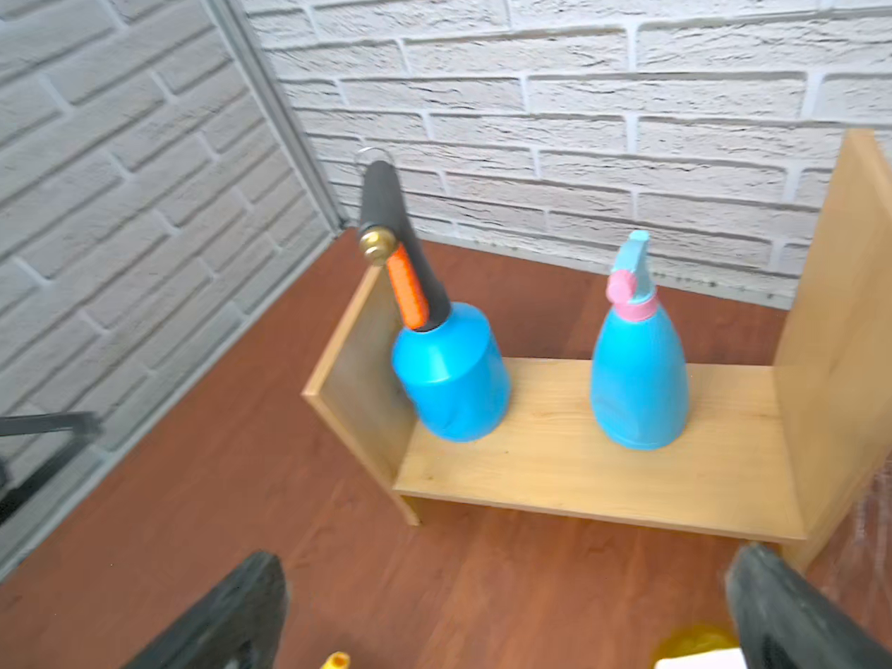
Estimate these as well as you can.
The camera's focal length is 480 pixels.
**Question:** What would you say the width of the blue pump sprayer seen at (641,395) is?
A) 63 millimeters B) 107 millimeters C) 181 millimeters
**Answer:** A

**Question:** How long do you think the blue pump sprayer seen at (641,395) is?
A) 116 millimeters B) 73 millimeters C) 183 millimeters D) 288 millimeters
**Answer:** C

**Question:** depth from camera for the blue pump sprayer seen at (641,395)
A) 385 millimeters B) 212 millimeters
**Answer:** A

